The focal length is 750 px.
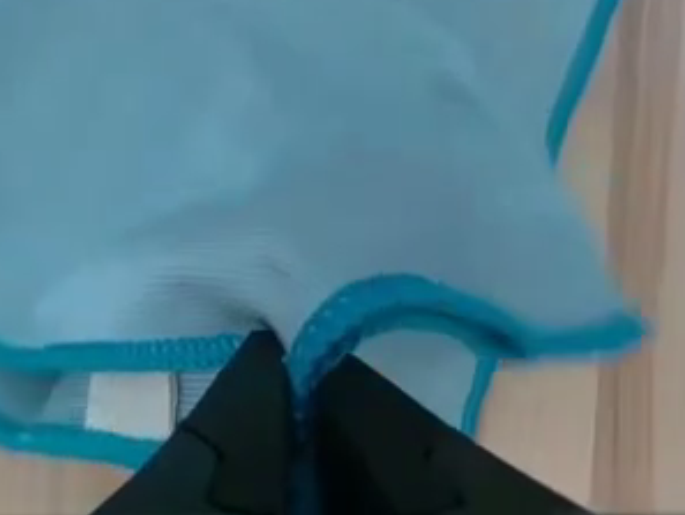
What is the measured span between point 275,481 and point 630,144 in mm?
232

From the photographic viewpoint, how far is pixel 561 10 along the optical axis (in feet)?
0.847

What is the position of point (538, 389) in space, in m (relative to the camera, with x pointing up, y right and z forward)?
(-0.042, 0.061, 0.253)

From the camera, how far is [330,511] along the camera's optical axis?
0.084 meters

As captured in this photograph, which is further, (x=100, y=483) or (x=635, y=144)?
(x=635, y=144)

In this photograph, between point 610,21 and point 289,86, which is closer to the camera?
point 289,86

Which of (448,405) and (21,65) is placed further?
(448,405)

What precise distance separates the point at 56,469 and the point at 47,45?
4.79 inches

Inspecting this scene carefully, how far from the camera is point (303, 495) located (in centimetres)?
8.9

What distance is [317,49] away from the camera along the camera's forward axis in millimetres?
229

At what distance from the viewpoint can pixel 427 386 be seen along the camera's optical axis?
226 millimetres

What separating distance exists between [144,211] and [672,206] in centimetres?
17.8

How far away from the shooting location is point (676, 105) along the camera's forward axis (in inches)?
10.73

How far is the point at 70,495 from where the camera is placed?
204 millimetres

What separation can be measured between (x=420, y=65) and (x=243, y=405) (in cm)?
18.1

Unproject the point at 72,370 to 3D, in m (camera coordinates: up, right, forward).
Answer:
(-0.031, -0.074, 0.196)

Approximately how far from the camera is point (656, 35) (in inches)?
10.66
